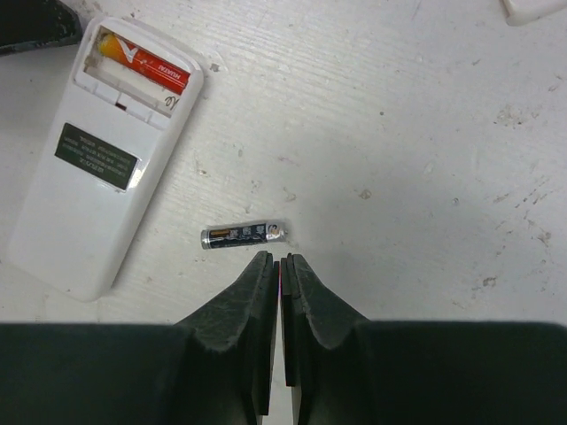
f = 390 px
distance from camera to the surface at 135,299 (cm):
21.1
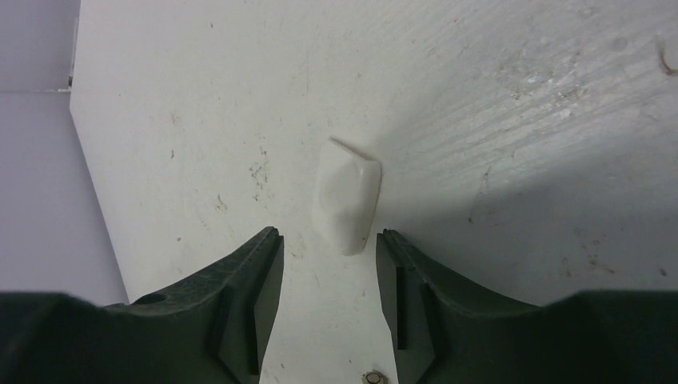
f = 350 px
distance from camera to the surface at 86,106 (cm):
57.6
